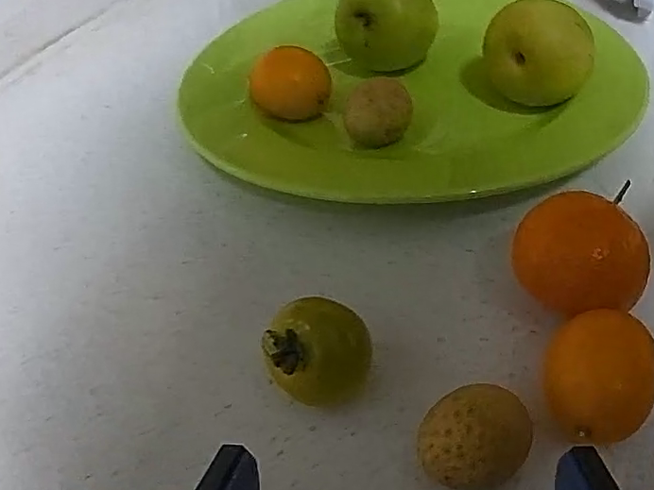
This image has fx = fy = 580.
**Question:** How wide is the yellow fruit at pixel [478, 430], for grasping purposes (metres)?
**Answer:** 0.028 metres

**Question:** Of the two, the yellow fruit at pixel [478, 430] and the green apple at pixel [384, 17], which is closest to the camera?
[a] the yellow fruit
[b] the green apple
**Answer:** a

